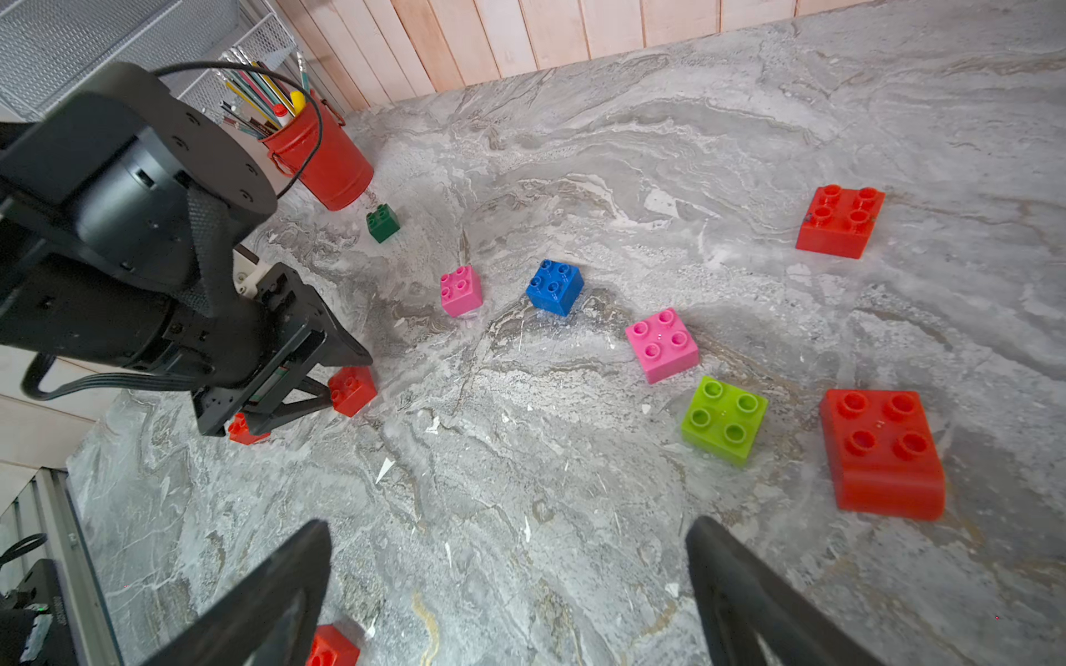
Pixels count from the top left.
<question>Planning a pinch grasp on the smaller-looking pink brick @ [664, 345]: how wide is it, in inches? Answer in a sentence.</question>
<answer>From the image, the width of the smaller-looking pink brick @ [664, 345] is estimated at 1.3 inches.</answer>
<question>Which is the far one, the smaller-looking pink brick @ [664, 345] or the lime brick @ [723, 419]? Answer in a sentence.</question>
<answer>Of the smaller-looking pink brick @ [664, 345] and the lime brick @ [723, 419], the one sitting further away is the smaller-looking pink brick.</answer>
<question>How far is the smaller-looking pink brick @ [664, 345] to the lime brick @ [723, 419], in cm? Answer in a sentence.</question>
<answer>The real-world distance between the smaller-looking pink brick @ [664, 345] and the lime brick @ [723, 419] is approximately 5.1 centimetres.</answer>
